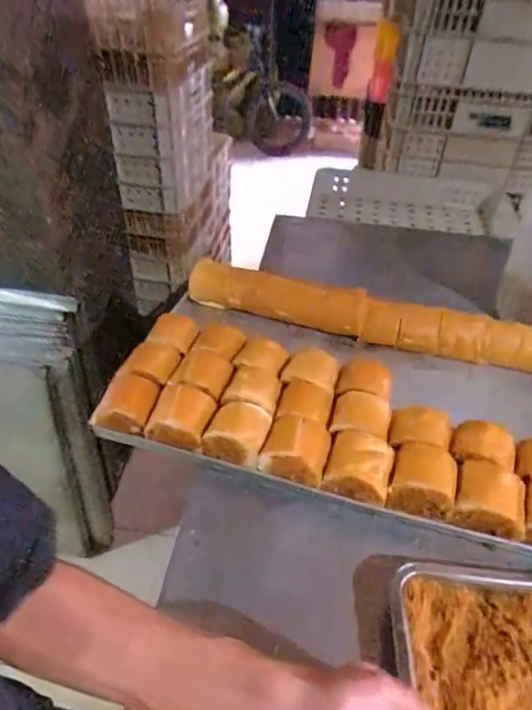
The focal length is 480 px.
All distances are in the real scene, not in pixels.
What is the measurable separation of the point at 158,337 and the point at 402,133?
113.6cm

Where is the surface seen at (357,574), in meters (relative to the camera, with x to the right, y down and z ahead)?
(0.111, 0.265, 0.577)

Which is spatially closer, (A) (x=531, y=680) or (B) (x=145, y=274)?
(A) (x=531, y=680)

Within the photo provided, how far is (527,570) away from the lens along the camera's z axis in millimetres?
618

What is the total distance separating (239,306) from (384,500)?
1.636 ft

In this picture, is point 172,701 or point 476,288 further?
point 476,288

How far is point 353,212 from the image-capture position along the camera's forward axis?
1812 mm

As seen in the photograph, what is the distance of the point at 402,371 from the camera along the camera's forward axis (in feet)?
2.997

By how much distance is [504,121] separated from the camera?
1574 millimetres

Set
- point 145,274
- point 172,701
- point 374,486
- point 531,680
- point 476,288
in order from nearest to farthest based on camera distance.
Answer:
1. point 172,701
2. point 531,680
3. point 374,486
4. point 476,288
5. point 145,274

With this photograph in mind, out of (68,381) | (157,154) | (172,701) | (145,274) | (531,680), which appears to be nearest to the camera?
(172,701)

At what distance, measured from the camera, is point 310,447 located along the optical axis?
0.648 meters

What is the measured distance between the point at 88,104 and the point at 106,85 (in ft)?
0.243

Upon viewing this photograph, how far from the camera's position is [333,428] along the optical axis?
701 millimetres

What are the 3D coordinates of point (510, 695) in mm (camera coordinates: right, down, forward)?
(243, 339, 476)

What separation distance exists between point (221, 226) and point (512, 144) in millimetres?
1200

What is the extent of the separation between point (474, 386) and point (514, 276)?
348mm

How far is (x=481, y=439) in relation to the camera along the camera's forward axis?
2.225ft

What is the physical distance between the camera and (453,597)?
0.563 meters

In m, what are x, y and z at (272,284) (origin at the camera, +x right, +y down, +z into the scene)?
(0.014, -0.140, 0.949)

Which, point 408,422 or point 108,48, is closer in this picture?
point 408,422

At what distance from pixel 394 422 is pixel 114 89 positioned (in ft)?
3.947

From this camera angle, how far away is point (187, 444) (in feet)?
2.247
